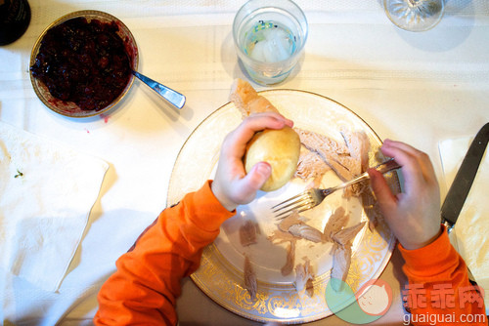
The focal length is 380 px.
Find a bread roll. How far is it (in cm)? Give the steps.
Position in the image: (274, 155)
Edge pixels: (272, 190), (276, 130)
Apparent span = sqrt((276 - 272)^2 + (190 - 130)^2) = 60 px
Real span ≈ 6.3 cm
Distance = focal length * real span / apparent span = 380 * 6.3 / 60 = 39.9 cm
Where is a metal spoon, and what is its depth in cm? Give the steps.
Position in the image: (163, 91)
Edge pixels: (132, 71), (184, 103)
Apparent span = sqrt((184 - 132)^2 + (103 - 71)^2) = 61 px
Real span ≈ 7.9 cm
Distance = focal length * real span / apparent span = 380 * 7.9 / 61 = 49.2 cm
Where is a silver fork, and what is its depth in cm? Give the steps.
Position in the image: (322, 194)
Edge pixels: (274, 213), (397, 163)
Apparent span = sqrt((397 - 274)^2 + (213 - 163)^2) = 133 px
Real span ≈ 16.1 cm
Distance = focal length * real span / apparent span = 380 * 16.1 / 133 = 46.0 cm
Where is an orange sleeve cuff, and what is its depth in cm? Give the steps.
Position in the image: (431, 259)
Edge pixels: (404, 265), (458, 253)
Apparent span = sqrt((458 - 404)^2 + (265 - 253)^2) = 55 px
Real span ≈ 6.4 cm
Distance = focal length * real span / apparent span = 380 * 6.4 / 55 = 44.2 cm
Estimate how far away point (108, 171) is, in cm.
51.5
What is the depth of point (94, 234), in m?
0.503
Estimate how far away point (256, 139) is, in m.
0.413
